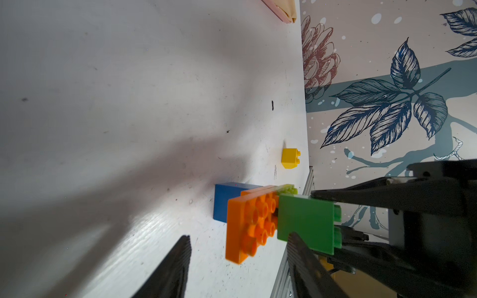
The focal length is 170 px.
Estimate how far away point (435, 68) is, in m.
0.47
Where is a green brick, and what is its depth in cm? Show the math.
Position in the image: (308, 216)
Edge pixels: (278, 217), (340, 229)
Apparent span = √((340 - 278)² + (229 - 217)²) = 63 px
Real span ≈ 4.3 cm
Depth = focal length × real span / apparent span = 170 × 4.3 / 63 = 11.6 cm
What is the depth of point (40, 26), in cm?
6.8
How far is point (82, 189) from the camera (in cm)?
7.9
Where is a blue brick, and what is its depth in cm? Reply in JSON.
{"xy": [227, 190], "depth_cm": 15.9}
